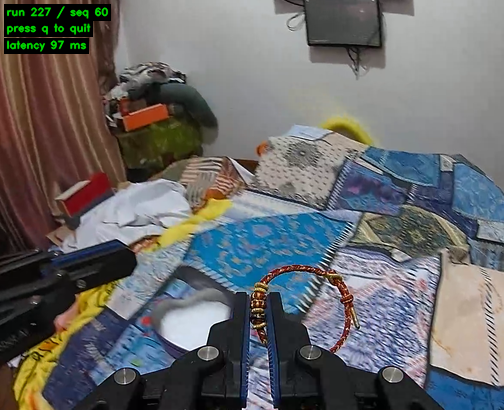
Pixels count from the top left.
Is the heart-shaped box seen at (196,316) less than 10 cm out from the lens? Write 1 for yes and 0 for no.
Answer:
0
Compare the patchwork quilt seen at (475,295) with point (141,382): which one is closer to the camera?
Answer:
point (141,382)
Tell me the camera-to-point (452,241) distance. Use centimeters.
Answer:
41.1 cm
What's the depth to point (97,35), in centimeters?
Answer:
152.3 cm
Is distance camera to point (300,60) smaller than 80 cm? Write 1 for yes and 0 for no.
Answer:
0
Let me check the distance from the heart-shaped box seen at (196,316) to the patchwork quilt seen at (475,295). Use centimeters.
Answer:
37.9 cm
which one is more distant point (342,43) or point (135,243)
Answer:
point (342,43)
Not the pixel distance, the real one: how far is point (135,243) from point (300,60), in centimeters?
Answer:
128.6 cm
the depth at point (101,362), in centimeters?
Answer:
26.0 cm
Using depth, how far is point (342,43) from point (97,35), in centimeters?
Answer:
178.7 cm
